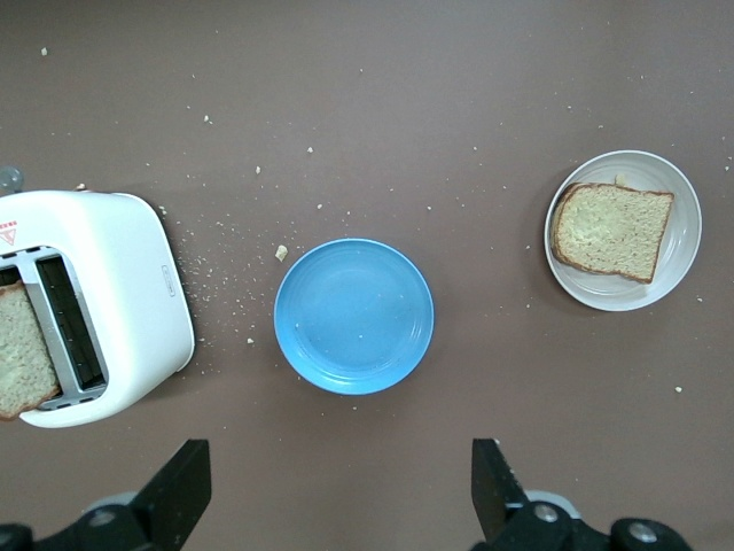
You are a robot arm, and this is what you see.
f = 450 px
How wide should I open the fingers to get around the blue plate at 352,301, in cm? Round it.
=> About 20 centimetres.
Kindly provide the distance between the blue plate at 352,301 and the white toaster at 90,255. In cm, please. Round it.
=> About 29 centimetres.
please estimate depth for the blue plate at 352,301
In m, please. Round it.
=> About 0.57 metres.
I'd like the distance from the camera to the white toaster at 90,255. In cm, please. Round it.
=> About 40 centimetres.
